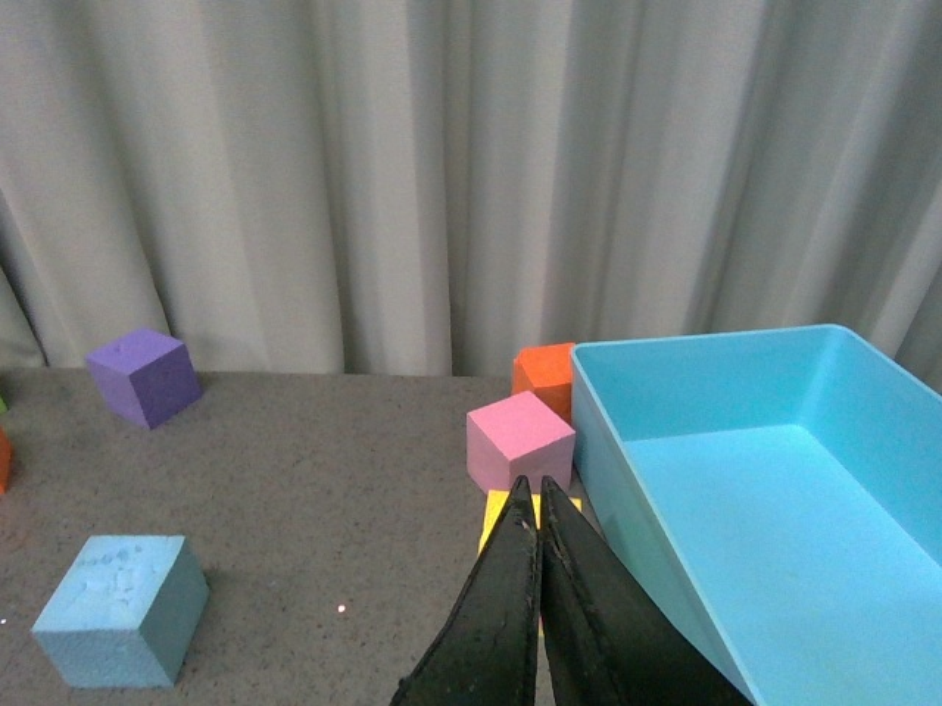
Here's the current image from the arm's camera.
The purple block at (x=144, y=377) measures 3.3 inches across.
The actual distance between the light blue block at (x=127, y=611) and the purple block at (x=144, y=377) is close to 10.0 inches.
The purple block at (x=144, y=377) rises 2.5 inches from the table.
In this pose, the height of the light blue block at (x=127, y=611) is 2.4 inches.
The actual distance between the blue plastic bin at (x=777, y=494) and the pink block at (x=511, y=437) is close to 8.7 inches.
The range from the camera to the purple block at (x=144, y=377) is 19.9 inches.
